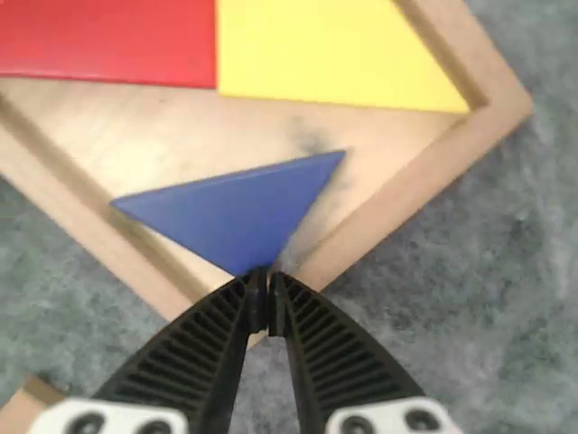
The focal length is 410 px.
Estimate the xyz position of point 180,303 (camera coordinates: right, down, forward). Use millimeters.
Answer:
(-34, 30, 134)

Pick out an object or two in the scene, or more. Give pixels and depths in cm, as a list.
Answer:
- blue triangle [237,212]: 12.6 cm

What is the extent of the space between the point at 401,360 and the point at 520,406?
0.052 meters

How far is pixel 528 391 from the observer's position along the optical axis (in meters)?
0.154

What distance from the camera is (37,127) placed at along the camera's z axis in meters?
0.121

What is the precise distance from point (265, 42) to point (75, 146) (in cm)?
6.4

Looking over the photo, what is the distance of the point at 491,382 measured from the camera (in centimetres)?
15.2

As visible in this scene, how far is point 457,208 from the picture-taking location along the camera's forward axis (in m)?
0.136

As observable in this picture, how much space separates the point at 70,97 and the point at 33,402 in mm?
102

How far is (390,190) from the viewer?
0.131 m

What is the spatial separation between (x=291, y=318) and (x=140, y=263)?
0.055 m

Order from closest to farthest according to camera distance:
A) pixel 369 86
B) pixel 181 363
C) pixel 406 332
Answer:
pixel 181 363 < pixel 369 86 < pixel 406 332

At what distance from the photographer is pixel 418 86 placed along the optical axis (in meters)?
0.121

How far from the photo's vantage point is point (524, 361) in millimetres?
151

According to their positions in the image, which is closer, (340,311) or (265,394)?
(340,311)

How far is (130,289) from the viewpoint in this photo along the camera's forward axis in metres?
0.137

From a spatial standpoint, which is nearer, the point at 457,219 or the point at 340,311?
the point at 340,311

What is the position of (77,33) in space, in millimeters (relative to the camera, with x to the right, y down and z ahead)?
(-55, -47, 109)
